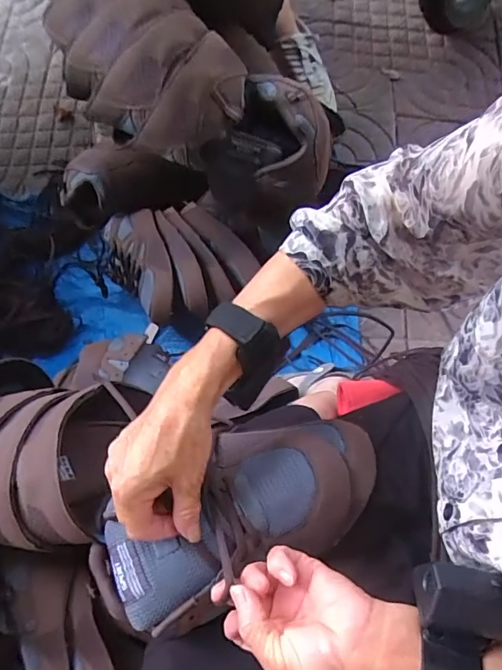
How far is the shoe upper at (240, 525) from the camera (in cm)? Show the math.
Edge pixels: (99, 592), (368, 436)
True span ≈ 25.1 cm
Span in pixels = √((368 - 99)² + (592 - 436)²) = 311 px
Focal length ≈ 460 px
Distance from the camera = focal length × true span / span in pixels = 460 × 25.1 / 311 = 37.1 cm
